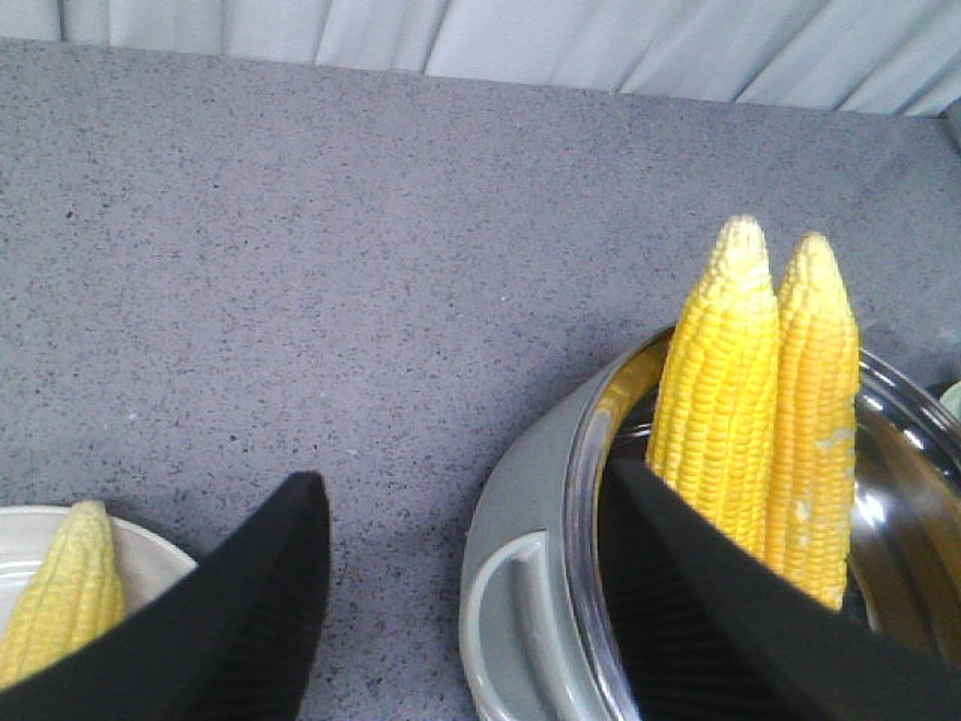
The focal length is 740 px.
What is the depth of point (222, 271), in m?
0.433
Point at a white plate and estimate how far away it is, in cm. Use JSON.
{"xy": [152, 562], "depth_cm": 32.0}
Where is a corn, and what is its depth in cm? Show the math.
Pixel: (712, 431)
Edges: (663, 379), (775, 388)
Size in the image = √((775 − 663)² + (388 − 379)²) = 112 px
Real size ≈ 4.3 cm
Distance from the camera = focal length × real size / size in the image = 740 × 4.3 / 112 = 28.4 cm
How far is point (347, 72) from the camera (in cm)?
55.2
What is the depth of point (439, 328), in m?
0.463
